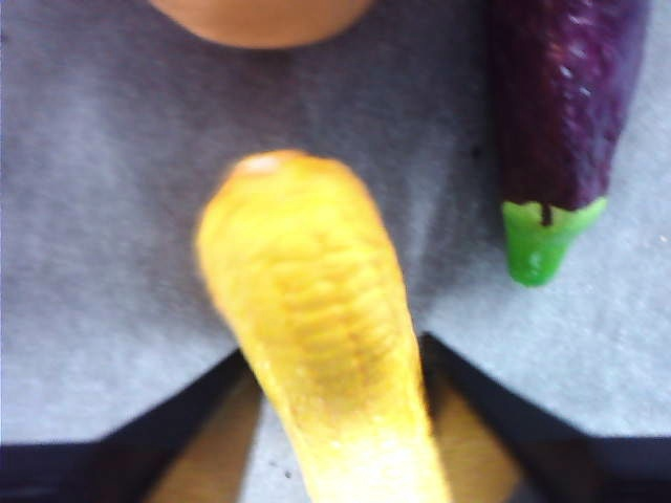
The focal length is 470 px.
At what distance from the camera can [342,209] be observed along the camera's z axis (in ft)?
0.333

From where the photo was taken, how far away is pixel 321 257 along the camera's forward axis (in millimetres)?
98

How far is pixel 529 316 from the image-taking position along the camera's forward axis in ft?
0.522

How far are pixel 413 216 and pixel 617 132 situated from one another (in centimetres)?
5.5

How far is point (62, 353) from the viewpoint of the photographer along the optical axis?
12.7 cm

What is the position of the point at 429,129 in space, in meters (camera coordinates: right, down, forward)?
(0.024, -0.035, 0.134)

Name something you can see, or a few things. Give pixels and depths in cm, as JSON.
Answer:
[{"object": "yellow vegetable", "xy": [316, 326], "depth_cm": 10.1}, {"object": "potato", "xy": [263, 21], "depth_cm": 8.6}, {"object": "eggplant", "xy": [561, 116], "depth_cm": 11.1}]

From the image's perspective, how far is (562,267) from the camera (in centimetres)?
15.7

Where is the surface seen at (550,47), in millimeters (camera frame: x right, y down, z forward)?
(45, -45, 105)

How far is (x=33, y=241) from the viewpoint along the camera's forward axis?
118 mm

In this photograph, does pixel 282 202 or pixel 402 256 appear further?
pixel 402 256

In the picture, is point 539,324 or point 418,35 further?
point 539,324

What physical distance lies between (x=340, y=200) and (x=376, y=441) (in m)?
0.058

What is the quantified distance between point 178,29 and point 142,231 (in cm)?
5.0

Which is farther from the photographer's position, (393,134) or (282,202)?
(393,134)

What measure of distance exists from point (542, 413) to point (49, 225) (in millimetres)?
124

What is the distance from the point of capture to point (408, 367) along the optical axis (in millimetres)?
111

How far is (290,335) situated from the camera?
4.04 inches
